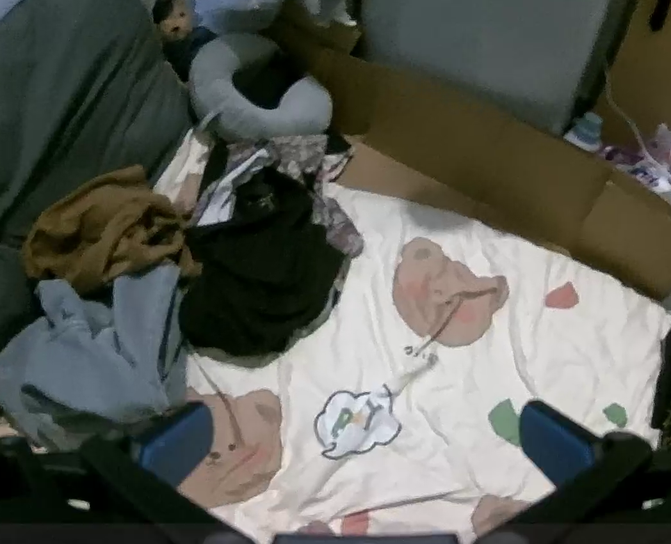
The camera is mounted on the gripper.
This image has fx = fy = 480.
camera-to-cream cartoon-printed bedsheet seen at x=497, y=355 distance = 70.4 centimeters
camera range to the black garment seen at x=258, y=279 = 67.8 centimeters
lens-to-spot at x=136, y=335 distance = 52.9 centimeters
estimated depth of the spot at x=665, y=226 = 66.7 centimeters
